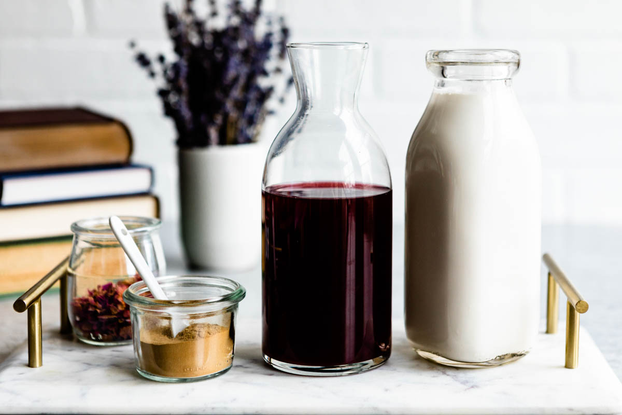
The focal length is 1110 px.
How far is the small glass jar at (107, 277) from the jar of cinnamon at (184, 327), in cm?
10 cm.
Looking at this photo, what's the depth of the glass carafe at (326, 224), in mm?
570 mm.
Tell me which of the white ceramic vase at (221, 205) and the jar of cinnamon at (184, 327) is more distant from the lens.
The white ceramic vase.
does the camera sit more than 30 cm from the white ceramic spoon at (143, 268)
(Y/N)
Y.
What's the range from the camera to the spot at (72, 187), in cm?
83 cm.
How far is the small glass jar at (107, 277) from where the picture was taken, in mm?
654 mm.
